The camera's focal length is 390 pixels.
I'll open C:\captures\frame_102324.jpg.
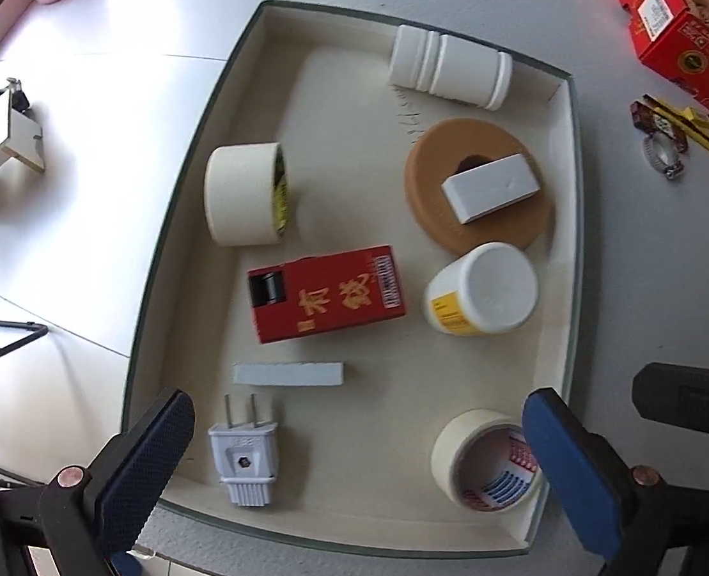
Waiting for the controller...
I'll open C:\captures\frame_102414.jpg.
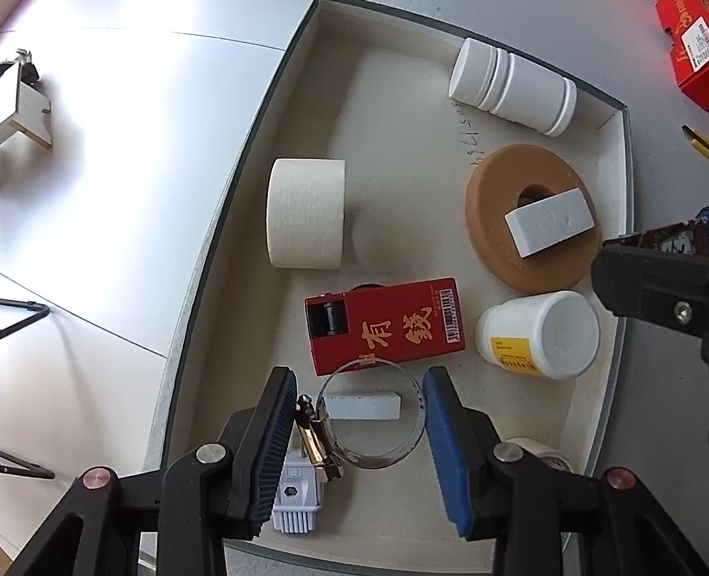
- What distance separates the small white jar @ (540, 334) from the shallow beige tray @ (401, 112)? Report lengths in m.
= 0.138
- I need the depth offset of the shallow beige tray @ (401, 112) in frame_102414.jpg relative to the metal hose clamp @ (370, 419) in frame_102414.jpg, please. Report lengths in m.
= 0.040
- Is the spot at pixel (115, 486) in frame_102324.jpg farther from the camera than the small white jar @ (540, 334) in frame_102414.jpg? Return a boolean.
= False
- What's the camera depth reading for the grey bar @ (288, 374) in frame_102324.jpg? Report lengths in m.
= 0.162
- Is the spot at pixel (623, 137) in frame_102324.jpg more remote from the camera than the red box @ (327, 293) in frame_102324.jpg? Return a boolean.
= True
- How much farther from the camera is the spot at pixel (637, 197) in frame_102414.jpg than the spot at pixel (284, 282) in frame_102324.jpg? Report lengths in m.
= 0.049
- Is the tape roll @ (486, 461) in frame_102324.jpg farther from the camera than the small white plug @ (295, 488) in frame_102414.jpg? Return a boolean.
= True
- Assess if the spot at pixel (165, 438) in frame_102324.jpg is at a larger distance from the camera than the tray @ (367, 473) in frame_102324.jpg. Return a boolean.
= False
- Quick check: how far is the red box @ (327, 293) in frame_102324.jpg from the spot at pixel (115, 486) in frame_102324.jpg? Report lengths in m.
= 0.118
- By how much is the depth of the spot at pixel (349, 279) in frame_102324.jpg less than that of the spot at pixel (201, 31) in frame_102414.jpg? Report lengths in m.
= 0.580
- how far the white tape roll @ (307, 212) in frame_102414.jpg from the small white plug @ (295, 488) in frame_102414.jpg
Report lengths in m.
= 0.120
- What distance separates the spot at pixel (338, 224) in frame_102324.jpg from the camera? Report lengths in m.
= 0.197
